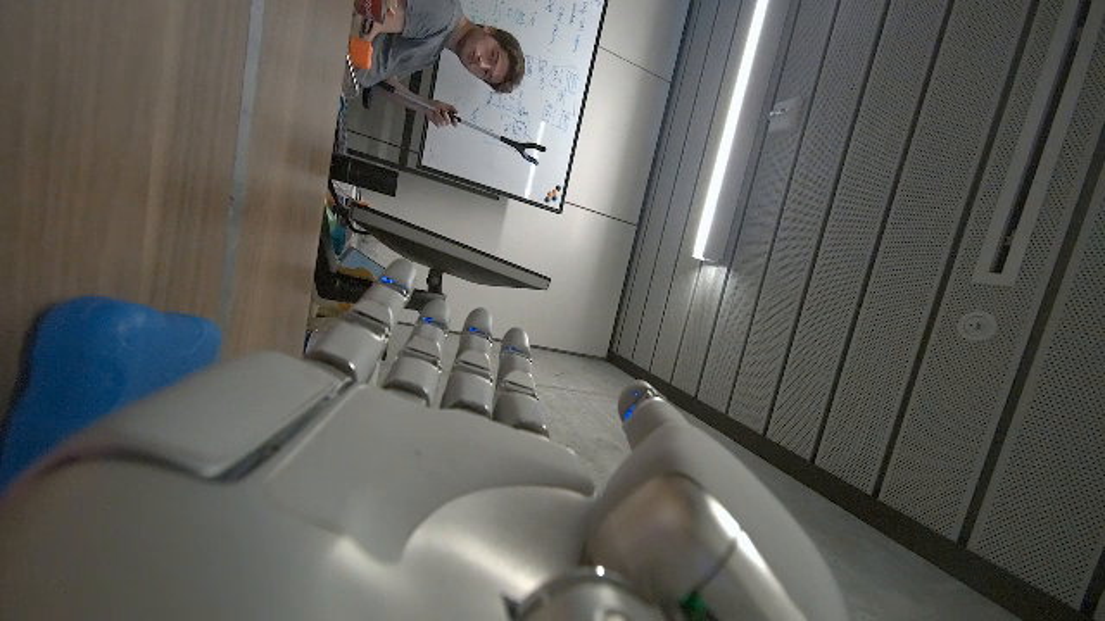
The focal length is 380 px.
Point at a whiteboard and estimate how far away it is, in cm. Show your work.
Pixel: (536, 114)
Endpoints: (437, 76), (582, 106)
Size in pixels = √((582 - 437)² + (106 - 76)²) = 148 px
Actual size ≈ 76.6 cm
Depth = focal length · actual size / size in pixels = 380 · 76.6 / 148 = 196.7 cm
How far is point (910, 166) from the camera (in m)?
1.24
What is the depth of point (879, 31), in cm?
139.3
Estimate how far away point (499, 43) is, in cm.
139.1
